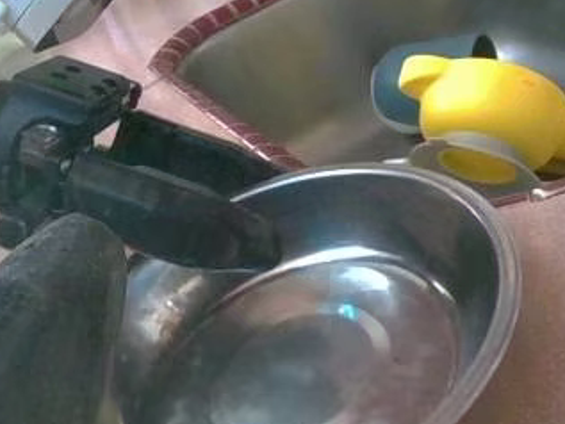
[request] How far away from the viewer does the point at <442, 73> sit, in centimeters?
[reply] Looks like 48.5 cm.
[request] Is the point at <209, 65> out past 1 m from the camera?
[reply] no
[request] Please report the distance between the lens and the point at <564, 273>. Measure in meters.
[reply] Looks like 0.213 m.
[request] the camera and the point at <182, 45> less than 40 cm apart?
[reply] no
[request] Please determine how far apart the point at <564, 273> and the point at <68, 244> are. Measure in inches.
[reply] roughly 6.6 in
